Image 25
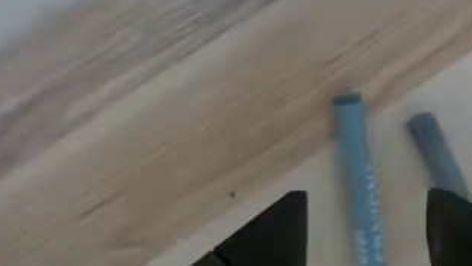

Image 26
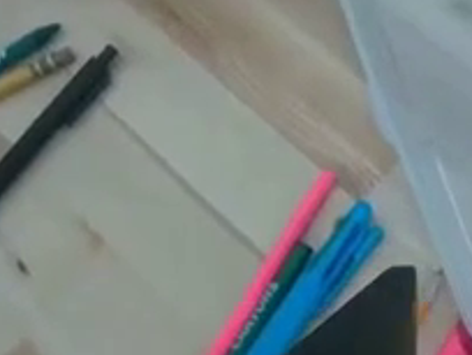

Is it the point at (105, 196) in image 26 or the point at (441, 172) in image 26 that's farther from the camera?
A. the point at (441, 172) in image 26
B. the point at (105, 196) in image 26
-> B. the point at (105, 196) in image 26
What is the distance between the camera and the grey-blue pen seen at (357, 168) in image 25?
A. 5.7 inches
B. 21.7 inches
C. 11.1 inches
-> A. 5.7 inches
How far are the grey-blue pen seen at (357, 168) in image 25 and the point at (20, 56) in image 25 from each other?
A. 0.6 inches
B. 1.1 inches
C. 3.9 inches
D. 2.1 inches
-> C. 3.9 inches
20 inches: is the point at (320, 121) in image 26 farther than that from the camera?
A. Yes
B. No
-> B. No
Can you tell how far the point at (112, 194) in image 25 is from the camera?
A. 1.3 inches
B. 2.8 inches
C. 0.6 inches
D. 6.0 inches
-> D. 6.0 inches
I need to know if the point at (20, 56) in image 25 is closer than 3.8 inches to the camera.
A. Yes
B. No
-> B. No
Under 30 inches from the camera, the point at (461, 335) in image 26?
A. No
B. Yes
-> B. Yes
